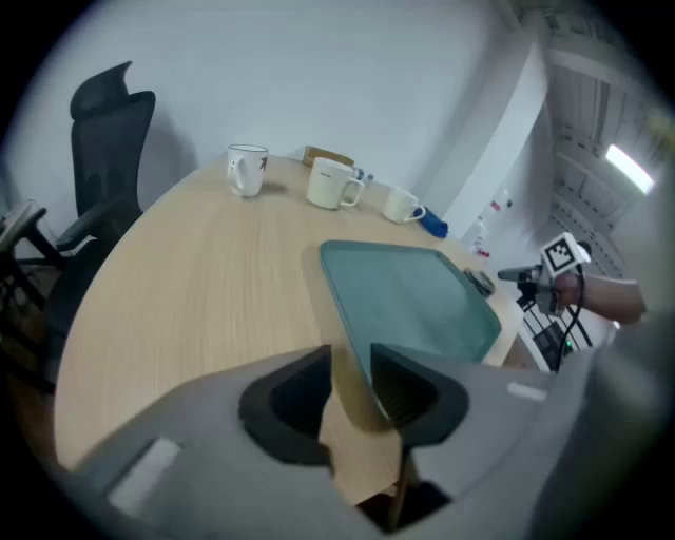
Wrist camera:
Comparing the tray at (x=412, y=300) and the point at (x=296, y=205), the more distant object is the point at (x=296, y=205).
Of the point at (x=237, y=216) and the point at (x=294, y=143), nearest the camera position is the point at (x=237, y=216).
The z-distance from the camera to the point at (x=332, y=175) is 306 mm.
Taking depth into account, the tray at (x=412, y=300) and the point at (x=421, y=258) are 151 mm apart.
